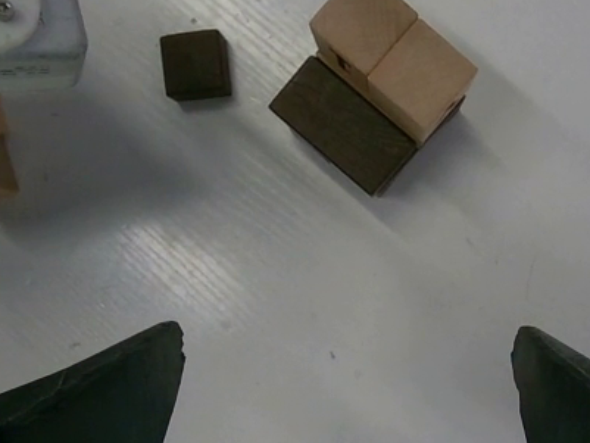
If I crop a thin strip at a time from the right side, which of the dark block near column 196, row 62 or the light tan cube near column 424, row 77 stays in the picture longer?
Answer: The dark block.
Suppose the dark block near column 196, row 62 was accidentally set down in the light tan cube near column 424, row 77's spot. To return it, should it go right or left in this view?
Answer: Left.
